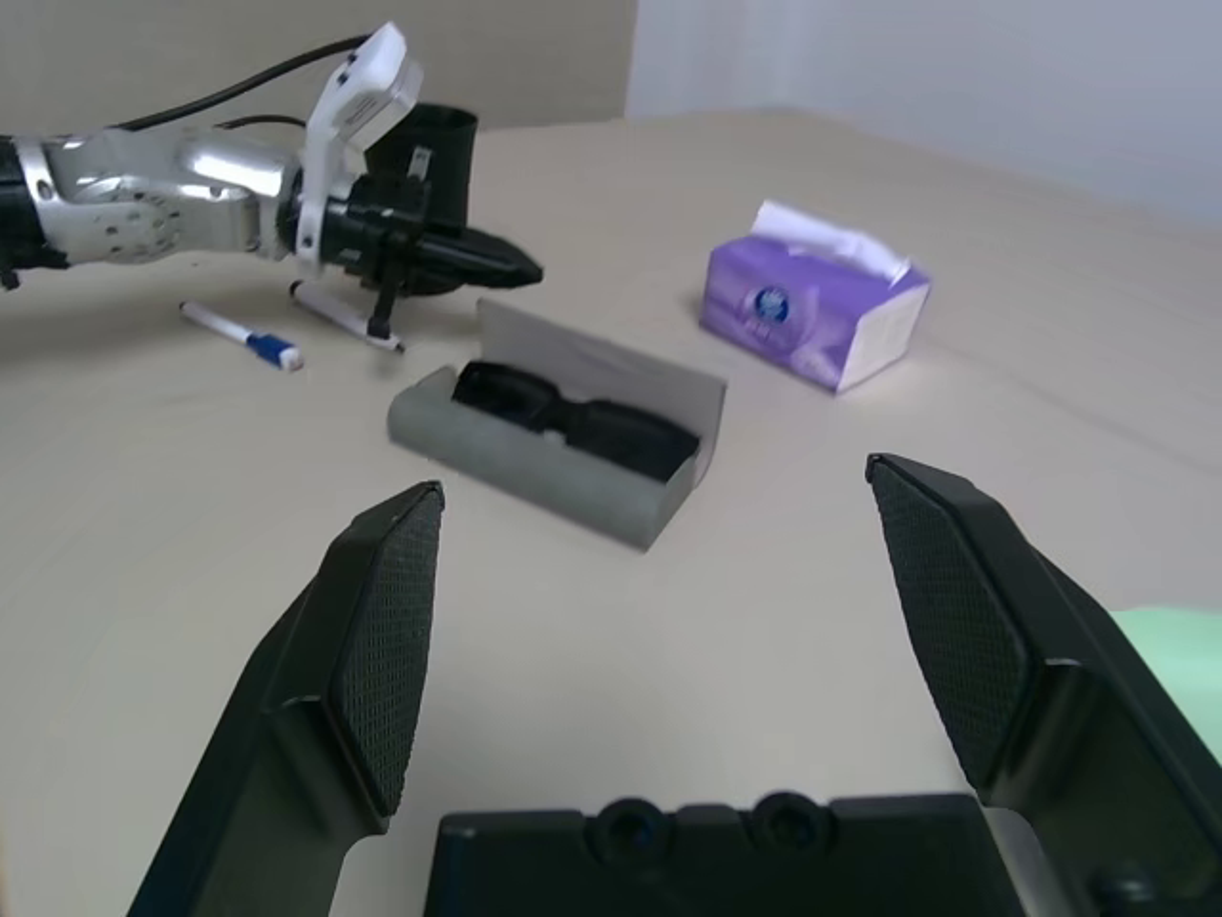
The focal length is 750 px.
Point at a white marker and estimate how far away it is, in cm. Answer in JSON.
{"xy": [312, 297], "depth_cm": 51.5}
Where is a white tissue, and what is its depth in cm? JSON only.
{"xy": [778, 220], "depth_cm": 51.1}
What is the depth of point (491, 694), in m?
0.28
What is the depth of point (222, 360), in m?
0.46
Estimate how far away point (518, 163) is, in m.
0.83
